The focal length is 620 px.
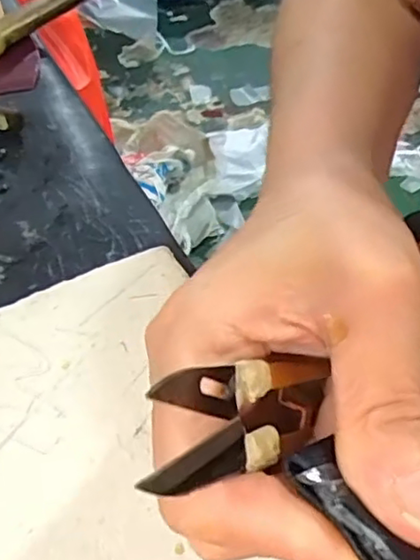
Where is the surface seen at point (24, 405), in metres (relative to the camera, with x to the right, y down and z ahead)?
(-0.068, 0.046, 0.231)

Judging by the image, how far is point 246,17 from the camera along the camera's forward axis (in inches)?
81.58

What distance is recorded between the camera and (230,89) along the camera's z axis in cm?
170.6

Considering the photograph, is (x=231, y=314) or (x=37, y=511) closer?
(x=231, y=314)

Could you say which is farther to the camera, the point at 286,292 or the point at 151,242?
the point at 151,242

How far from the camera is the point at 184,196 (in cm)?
110.9

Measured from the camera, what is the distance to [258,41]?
193.2cm

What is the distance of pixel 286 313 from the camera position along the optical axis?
0.152 meters

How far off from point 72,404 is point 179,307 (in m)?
0.102

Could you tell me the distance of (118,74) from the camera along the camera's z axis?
169.0cm

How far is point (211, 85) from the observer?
1.719 meters

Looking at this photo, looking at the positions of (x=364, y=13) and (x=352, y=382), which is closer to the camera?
(x=352, y=382)

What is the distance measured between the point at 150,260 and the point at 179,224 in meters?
0.787

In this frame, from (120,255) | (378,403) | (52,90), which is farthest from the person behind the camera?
(52,90)

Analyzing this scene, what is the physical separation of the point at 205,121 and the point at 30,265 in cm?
135.3

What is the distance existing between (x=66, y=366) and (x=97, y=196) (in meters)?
0.116

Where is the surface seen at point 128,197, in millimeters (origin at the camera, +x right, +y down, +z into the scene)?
(-44, -45, 333)

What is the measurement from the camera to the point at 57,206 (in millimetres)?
321

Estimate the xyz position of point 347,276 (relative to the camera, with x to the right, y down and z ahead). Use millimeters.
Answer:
(31, -1, 143)

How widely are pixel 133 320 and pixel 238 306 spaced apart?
4.60 inches

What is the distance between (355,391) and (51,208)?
22.3cm

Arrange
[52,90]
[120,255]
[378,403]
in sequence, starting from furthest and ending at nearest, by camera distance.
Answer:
[52,90], [120,255], [378,403]

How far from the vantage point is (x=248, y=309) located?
14.7cm
